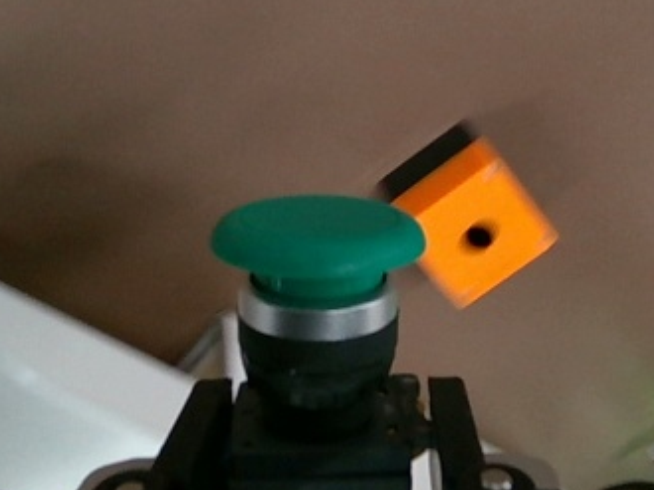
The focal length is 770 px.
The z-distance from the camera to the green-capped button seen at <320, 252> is 0.125 m.
